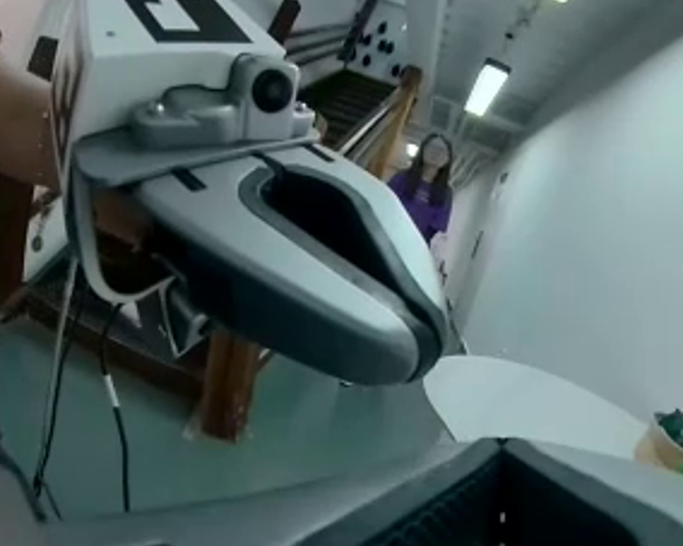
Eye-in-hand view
Input: Which has the larger distance to the camera, point (530, 8) or point (357, 316)?
Output: point (530, 8)
Input: Depth to point (515, 234), please.
Output: approx. 8.6 feet
Input: what is distance of point (438, 378) to the camera
Output: approx. 2.6 feet
